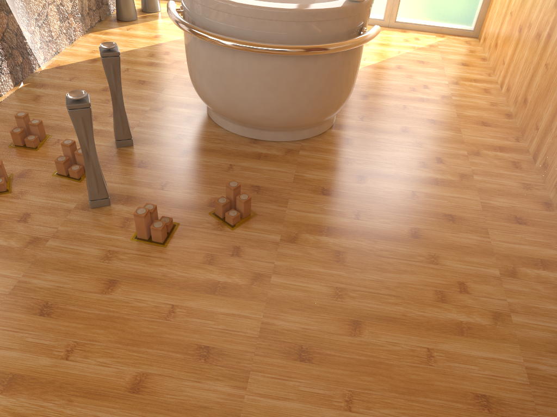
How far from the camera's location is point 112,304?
1575mm

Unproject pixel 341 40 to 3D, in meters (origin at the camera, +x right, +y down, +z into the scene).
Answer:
(0.26, -0.68, 1.95)

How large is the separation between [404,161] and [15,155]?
1806 millimetres

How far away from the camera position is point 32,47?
271 centimetres

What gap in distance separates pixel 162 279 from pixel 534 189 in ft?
5.65

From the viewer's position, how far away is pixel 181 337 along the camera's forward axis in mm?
1497

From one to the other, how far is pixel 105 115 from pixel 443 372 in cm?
198

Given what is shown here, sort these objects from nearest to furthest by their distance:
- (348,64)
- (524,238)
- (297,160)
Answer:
(524,238), (348,64), (297,160)

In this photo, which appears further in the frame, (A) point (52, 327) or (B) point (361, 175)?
(B) point (361, 175)

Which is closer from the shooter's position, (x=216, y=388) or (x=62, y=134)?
(x=216, y=388)

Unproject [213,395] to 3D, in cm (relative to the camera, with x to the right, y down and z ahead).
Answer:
(-18, 53, 136)

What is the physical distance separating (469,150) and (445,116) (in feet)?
1.15

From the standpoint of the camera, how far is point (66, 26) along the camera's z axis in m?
3.01

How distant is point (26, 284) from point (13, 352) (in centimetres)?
27

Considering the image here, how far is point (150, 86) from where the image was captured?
2763mm

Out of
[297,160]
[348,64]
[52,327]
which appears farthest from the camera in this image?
[297,160]

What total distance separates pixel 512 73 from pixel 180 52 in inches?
81.6

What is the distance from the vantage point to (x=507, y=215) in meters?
2.07

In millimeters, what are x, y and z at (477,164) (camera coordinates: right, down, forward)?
(978, -215, 2367)

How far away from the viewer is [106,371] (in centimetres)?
139

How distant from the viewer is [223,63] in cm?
205

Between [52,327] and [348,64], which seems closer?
[52,327]

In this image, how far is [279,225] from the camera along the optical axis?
6.32 feet
